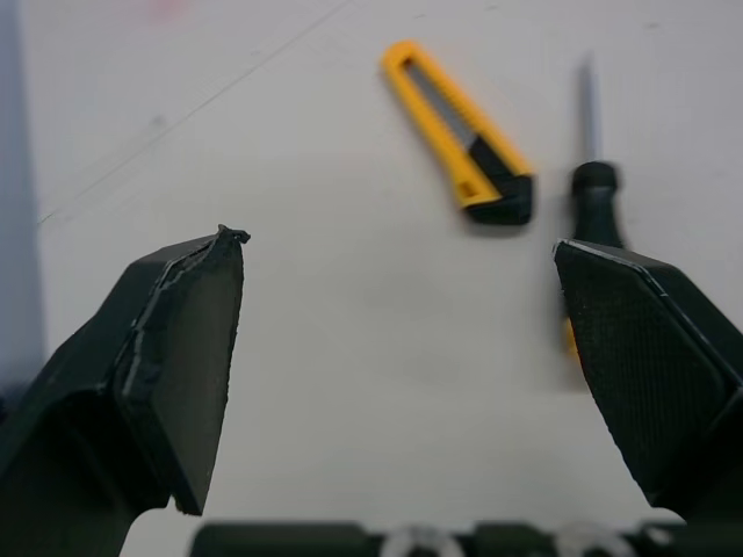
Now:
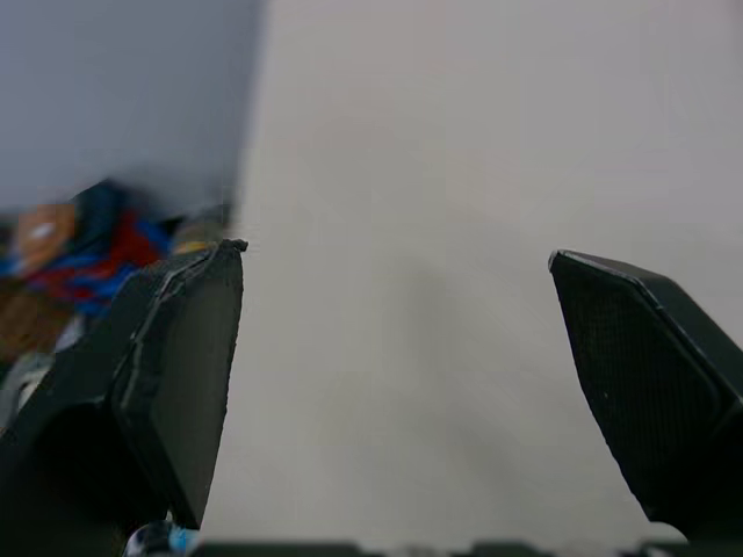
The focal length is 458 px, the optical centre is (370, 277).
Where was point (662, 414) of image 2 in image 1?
on the gripper
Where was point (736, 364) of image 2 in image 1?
on the gripper
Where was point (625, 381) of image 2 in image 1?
on the gripper
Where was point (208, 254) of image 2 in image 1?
on the gripper
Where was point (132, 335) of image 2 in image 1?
on the gripper
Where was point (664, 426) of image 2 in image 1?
on the gripper
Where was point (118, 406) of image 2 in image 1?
on the gripper
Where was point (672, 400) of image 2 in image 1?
on the gripper
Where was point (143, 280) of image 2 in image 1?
on the gripper
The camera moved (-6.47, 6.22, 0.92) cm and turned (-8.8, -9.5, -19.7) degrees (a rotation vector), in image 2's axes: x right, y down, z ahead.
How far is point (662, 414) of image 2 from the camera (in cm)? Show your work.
Match in image 1: it moves with the camera, so can't triangulate
Depth by eye ≈ 6.5 cm
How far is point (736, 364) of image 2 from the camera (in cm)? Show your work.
Match in image 1: it moves with the camera, so can't triangulate
Depth by eye ≈ 5.8 cm
